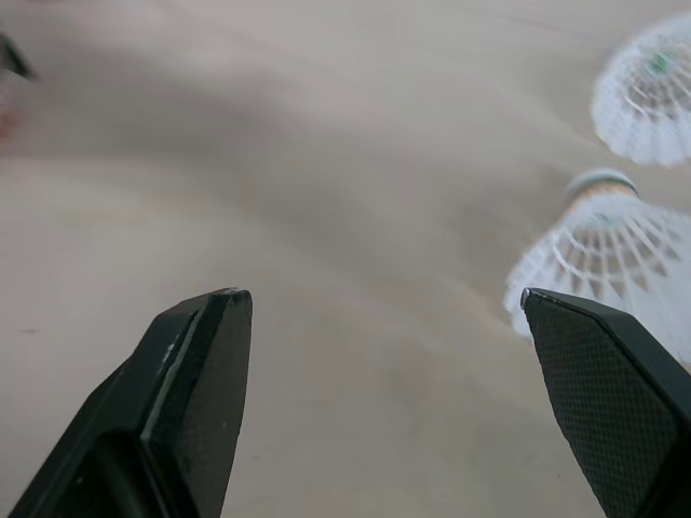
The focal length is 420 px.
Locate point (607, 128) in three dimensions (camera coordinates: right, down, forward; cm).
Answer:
(14.0, -7.1, 22.3)

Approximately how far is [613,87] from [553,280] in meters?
0.143

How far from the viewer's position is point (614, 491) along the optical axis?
0.221ft

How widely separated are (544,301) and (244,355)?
68 millimetres

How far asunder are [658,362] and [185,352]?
2.86 inches

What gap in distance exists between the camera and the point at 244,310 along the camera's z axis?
3.72 inches

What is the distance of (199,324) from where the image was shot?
0.235ft

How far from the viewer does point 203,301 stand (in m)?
0.079

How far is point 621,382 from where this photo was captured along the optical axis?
66 millimetres

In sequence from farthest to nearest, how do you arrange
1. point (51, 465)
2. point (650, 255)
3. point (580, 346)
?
point (650, 255)
point (580, 346)
point (51, 465)

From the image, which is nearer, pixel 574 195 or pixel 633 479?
pixel 633 479

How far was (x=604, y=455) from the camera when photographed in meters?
0.070

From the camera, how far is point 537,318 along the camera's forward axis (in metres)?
0.096

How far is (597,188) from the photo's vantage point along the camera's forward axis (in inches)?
7.96

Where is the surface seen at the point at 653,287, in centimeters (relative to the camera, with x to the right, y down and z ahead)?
(12.1, 1.1, 16.4)

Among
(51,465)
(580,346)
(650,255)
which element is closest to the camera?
(51,465)

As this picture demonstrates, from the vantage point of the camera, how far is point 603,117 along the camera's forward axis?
230 mm

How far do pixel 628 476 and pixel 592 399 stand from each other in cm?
1.3

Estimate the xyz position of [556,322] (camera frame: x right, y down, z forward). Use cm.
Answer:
(4.4, 1.3, 8.7)

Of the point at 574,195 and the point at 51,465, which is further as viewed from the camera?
the point at 574,195

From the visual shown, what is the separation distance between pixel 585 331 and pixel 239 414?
2.68 inches

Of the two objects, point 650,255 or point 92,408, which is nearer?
point 92,408
